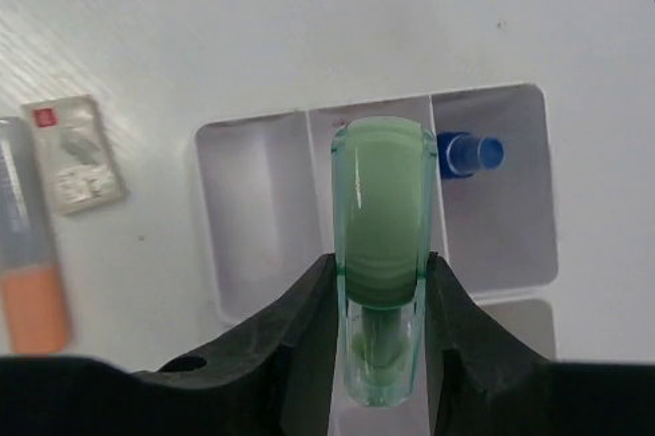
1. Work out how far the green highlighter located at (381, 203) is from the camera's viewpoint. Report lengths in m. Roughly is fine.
0.13 metres
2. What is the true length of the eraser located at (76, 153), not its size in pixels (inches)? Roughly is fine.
2 inches
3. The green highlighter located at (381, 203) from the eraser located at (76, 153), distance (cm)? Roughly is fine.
20 centimetres
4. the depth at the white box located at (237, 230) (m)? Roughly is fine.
0.30 metres
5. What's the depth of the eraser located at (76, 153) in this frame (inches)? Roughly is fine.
10 inches
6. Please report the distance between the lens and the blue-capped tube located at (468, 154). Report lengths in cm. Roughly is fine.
23 centimetres
